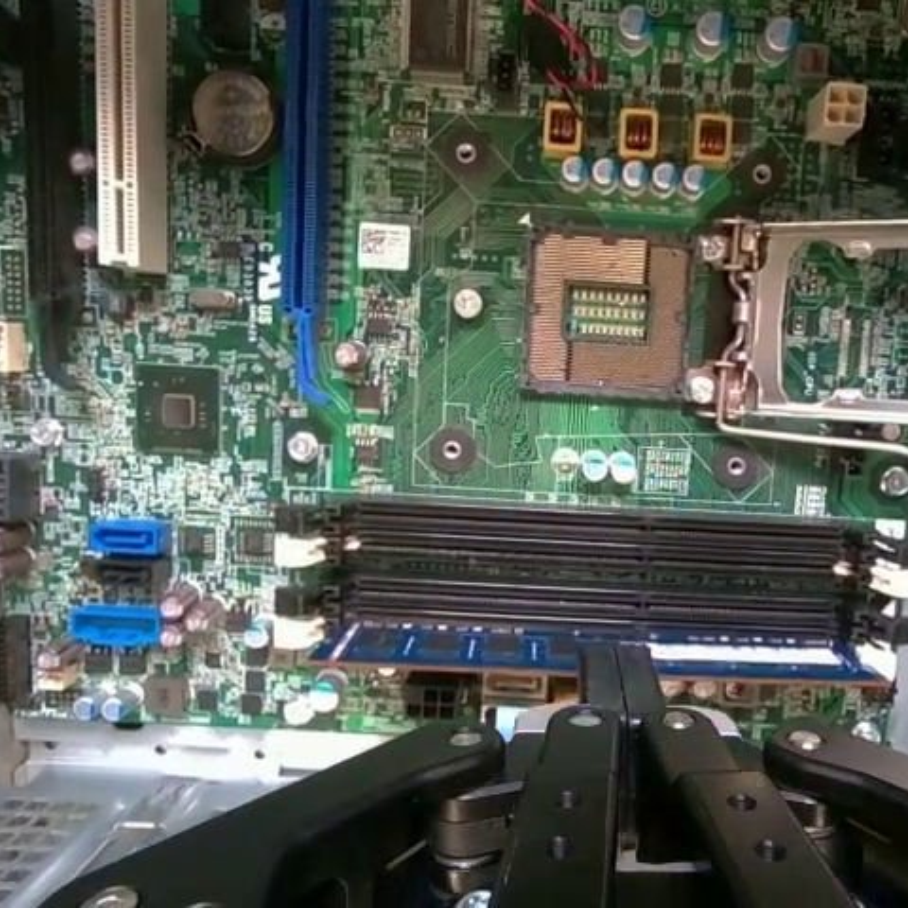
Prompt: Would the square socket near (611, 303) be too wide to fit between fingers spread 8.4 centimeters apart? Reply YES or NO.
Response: NO.

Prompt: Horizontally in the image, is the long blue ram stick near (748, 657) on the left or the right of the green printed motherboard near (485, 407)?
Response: Right.

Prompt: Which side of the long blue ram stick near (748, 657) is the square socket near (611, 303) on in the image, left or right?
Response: Left.

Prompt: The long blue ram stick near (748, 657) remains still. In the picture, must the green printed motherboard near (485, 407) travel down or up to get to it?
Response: Down.

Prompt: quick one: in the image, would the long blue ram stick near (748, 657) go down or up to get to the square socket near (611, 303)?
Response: Up.

